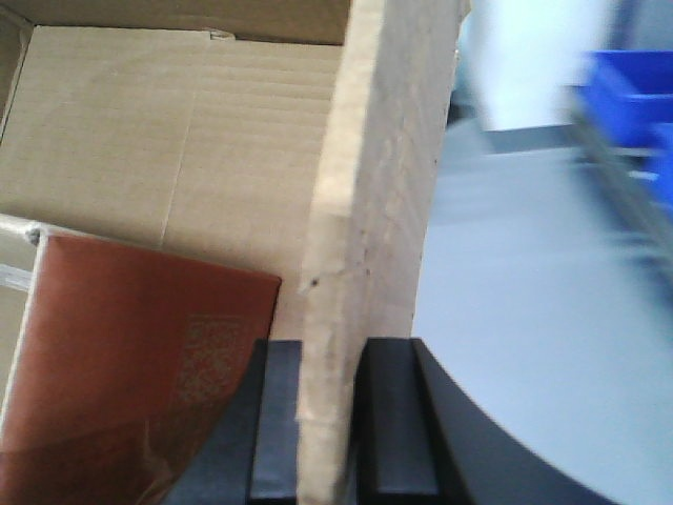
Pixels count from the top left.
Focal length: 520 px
Relative to pixel x=477, y=460, the reddish-brown sheet at x=138, y=359 is further back by 8.3 centimeters.
The image puts pixel x=154, y=35 at a depth of 33.3 centimeters.
The distance separating pixel x=200, y=62 and the reddish-brown sheet at x=138, y=359 is roughly 22.6 centimeters.
Pixel x=200, y=62 is at a depth of 32.5 centimeters.
